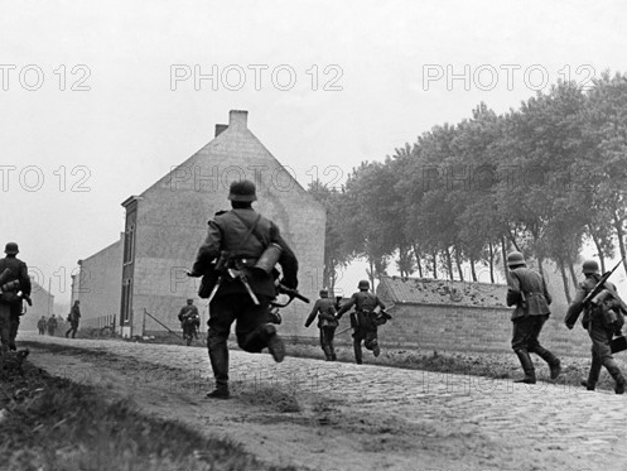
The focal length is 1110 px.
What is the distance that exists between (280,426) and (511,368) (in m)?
11.9

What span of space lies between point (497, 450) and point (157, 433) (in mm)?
2758

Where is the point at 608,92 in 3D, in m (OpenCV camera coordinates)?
(12.52, -6.05, 47.36)

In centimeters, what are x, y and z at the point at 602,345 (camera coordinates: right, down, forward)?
(397, 151, 1536)

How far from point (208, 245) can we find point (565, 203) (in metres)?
37.0

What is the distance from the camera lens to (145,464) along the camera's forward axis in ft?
17.7

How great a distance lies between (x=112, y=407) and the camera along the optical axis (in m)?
7.80

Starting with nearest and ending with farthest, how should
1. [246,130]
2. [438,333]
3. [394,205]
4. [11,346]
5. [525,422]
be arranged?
[525,422], [11,346], [438,333], [246,130], [394,205]

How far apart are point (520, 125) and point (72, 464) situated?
46.6 m

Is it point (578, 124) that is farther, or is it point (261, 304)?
point (578, 124)

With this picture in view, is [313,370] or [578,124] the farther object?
[578,124]

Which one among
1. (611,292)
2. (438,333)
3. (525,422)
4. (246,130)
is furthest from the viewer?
(246,130)

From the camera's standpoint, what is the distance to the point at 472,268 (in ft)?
201

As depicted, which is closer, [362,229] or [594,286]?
[594,286]

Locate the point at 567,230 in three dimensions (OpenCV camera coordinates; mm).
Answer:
(10811, -216, 47603)

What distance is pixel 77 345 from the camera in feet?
95.9

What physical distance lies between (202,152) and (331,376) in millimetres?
38886

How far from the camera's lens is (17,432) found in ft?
21.3

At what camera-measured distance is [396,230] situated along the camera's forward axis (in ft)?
216

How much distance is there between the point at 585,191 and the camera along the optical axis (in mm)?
45854

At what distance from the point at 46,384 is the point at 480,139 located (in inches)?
1905

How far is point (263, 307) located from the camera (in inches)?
424

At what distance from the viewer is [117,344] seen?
3295cm
